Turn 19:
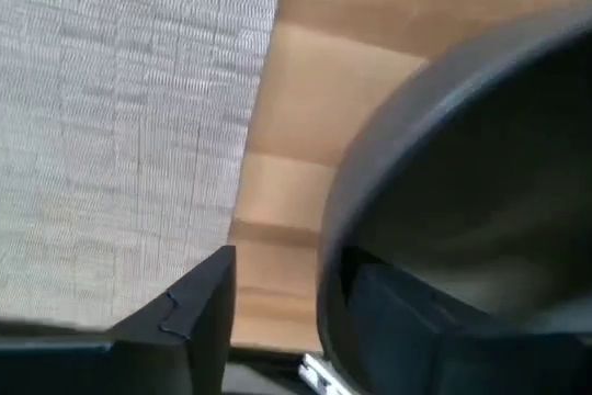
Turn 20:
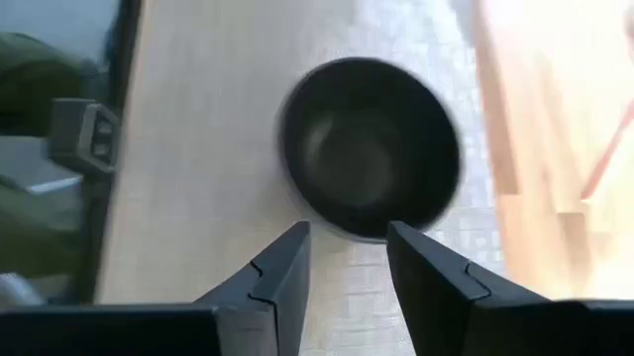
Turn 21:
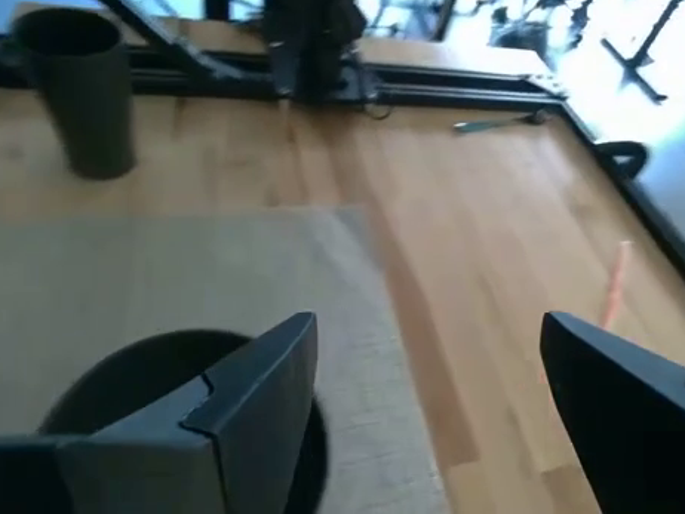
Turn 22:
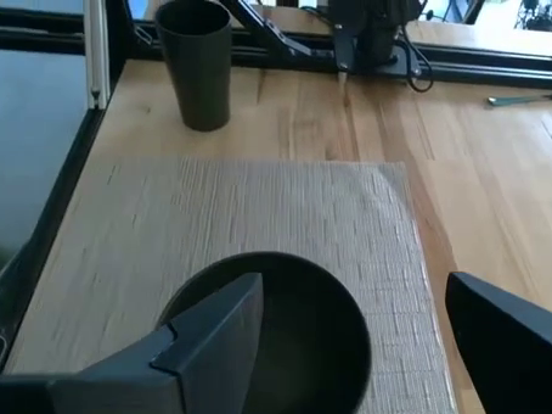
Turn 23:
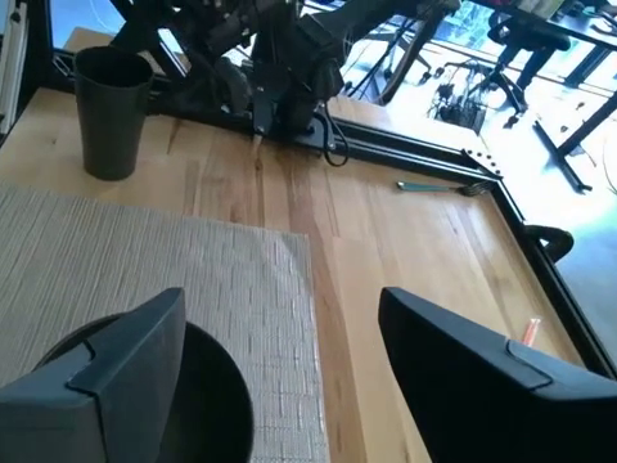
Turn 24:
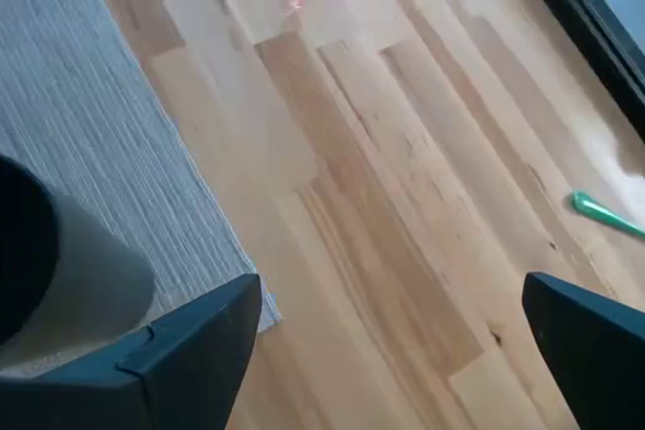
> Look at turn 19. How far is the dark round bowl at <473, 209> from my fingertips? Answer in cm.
Roughly 8.3 cm.
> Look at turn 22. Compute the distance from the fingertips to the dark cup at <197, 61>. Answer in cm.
Roughly 38.0 cm.
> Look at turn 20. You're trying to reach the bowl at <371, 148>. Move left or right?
Right.
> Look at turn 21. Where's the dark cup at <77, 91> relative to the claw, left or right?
Left.
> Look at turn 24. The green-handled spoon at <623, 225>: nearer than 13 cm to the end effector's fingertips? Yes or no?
No.
